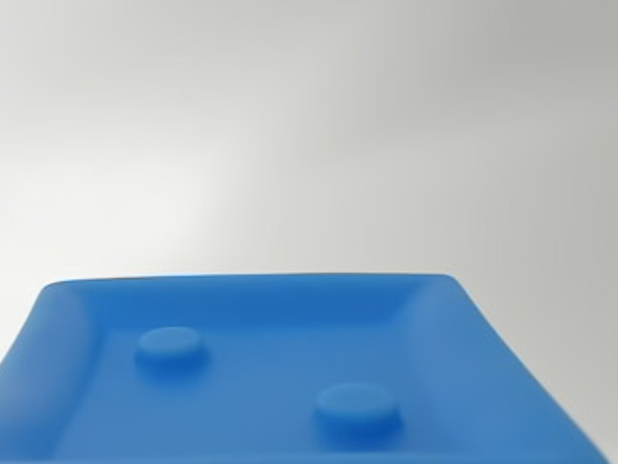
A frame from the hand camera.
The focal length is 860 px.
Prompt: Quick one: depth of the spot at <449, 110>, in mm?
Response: Approximately 256 mm.

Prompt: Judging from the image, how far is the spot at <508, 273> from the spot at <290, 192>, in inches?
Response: Approximately 2.8 in.

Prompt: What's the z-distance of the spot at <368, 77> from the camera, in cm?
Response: Approximately 25.3 cm.

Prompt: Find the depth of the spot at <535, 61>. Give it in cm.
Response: Approximately 25.4 cm.

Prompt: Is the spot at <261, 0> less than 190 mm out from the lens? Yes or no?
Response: No.

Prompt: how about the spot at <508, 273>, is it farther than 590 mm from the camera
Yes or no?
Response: No.

